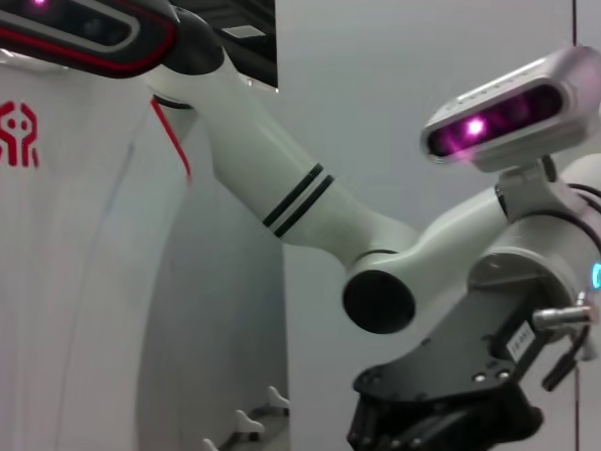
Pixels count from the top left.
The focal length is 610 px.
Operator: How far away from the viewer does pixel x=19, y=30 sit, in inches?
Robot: Approx. 9.7 inches
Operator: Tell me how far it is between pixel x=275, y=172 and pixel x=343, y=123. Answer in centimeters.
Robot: Approx. 33.0 centimeters
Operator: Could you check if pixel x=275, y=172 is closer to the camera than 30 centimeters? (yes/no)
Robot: No
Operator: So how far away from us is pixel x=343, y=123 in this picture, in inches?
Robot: Approx. 35.0 inches
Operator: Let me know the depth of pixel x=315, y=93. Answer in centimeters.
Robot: Approx. 90.2 centimeters
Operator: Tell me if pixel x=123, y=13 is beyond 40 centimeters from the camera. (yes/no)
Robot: No
